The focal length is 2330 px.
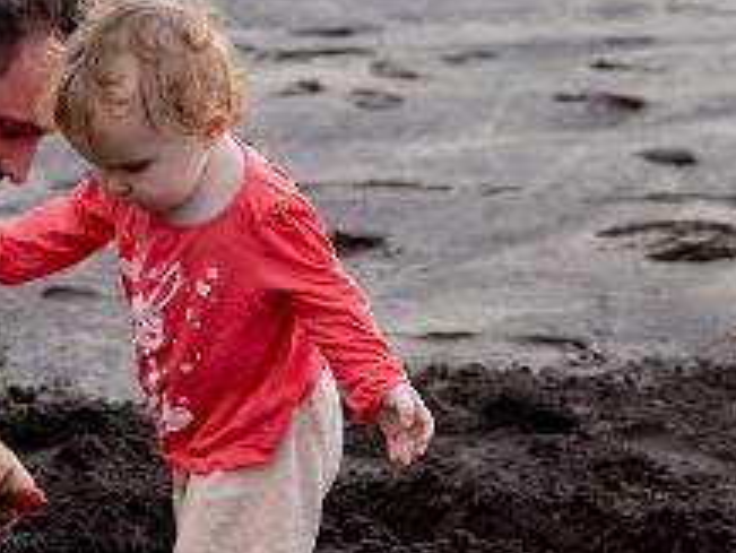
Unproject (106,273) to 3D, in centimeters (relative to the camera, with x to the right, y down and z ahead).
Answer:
(-53, -1, 477)

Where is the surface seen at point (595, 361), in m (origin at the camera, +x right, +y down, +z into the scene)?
(0.41, 0.15, 4.25)

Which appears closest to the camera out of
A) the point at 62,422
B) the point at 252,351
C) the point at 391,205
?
the point at 252,351

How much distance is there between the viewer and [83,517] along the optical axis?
11.4ft

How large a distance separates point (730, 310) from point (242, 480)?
192 cm

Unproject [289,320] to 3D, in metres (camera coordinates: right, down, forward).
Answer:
(-0.09, 0.05, 2.79)

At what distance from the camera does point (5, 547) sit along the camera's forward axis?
333 cm

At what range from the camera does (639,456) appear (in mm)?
3761

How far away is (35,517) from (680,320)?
150cm

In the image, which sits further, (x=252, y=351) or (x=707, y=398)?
(x=707, y=398)

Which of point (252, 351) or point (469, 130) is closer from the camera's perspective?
point (252, 351)

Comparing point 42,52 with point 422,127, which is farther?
point 422,127

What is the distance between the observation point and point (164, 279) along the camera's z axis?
2.79 metres

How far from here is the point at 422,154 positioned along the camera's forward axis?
5.54m

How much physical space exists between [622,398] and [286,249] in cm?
144

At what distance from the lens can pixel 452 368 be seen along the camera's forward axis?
4.18 metres

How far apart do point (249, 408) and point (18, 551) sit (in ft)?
2.24

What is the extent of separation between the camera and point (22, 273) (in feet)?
10.4

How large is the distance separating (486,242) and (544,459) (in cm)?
121

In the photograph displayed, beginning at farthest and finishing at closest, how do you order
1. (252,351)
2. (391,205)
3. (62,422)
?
1. (391,205)
2. (62,422)
3. (252,351)

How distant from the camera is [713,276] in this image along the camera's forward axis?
4.71 m

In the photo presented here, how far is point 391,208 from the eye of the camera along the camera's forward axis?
5.14m

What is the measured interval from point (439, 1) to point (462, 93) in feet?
3.64
